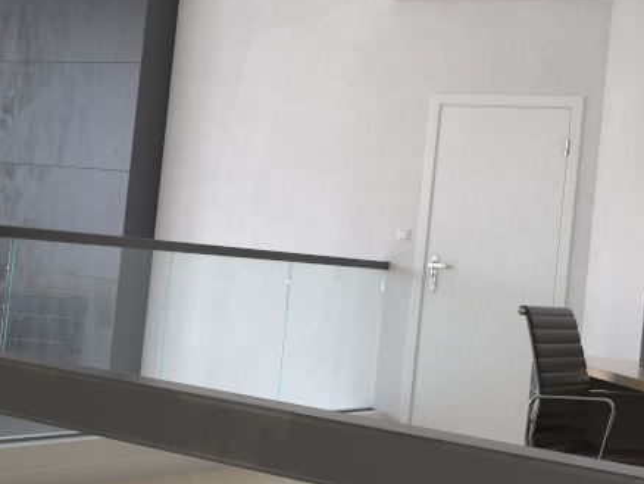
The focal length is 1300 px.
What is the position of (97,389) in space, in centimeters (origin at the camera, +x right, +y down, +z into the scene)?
(-19, 12, 111)

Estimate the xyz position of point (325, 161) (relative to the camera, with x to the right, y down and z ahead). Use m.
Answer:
(0.02, -0.51, 8.22)

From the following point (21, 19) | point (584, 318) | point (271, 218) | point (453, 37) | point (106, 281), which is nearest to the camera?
point (106, 281)

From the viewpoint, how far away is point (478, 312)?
7.57 metres

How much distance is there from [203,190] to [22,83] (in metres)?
1.66

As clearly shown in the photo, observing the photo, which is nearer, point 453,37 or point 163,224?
point 453,37

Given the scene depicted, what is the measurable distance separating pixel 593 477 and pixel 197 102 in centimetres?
809

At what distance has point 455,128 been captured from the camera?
25.3ft

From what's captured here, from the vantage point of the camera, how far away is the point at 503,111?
24.8 feet

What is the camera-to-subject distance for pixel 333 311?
7477 millimetres

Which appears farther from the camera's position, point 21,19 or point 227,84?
point 21,19

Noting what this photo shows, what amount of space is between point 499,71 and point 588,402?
273 centimetres

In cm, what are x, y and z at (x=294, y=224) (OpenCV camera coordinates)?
(-17, -11, 832)

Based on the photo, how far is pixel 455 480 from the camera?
0.92m

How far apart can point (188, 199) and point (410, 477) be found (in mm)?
7942

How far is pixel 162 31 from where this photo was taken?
8.85 metres

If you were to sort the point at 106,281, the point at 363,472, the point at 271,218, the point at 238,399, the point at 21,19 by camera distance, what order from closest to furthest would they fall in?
the point at 363,472 → the point at 238,399 → the point at 106,281 → the point at 271,218 → the point at 21,19

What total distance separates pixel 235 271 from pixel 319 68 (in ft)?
6.83

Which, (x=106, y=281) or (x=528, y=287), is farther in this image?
(x=528, y=287)

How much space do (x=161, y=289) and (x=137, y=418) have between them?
16.9 ft

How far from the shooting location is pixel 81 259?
5.74 metres

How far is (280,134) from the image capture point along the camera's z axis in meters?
8.42

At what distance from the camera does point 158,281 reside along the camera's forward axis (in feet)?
20.3
